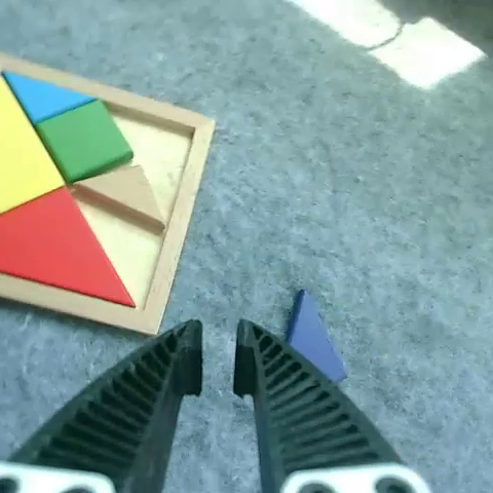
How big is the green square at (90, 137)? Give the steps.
Actual span ≈ 3.5 cm
Opposite edges: (52, 157), (116, 125)
Span in pixels = √((116 - 52)² + (157 - 125)²) = 72 px
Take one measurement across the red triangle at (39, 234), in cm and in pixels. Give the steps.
Actual span ≈ 4.2 cm
Opposite edges: (28, 279), (51, 192)
Span in pixels = √((51 - 28)² + (279 - 192)²) = 90 px
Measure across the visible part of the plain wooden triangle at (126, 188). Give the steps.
Actual span ≈ 2.5 cm
Opposite edges: (118, 208), (137, 165)
Span in pixels = √((137 - 118)² + (208 - 165)²) = 47 px
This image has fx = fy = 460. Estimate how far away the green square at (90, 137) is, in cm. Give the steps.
Distance from the camera = focal length × actual span / span in pixels = 460 × 3.5 / 72 = 22.4 cm
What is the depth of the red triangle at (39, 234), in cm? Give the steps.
Distance from the camera = focal length × actual span / span in pixels = 460 × 4.2 / 90 = 21.5 cm
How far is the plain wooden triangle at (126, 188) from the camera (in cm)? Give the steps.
Distance from the camera = focal length × actual span / span in pixels = 460 × 2.5 / 47 = 24.5 cm
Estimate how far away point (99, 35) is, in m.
0.256
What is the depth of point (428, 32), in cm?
30.5
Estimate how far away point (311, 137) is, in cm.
26.5
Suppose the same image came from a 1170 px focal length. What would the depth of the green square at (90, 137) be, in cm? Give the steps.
Distance from the camera = focal length × actual span / span in pixels = 1170 × 3.5 / 72 = 56.9 cm
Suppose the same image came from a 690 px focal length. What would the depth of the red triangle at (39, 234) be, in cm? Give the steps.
Distance from the camera = focal length × actual span / span in pixels = 690 × 4.2 / 90 = 32.2 cm
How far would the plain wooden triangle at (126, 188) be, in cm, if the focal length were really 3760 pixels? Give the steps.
Distance from the camera = focal length × actual span / span in pixels = 3760 × 2.5 / 47 = 200.0 cm
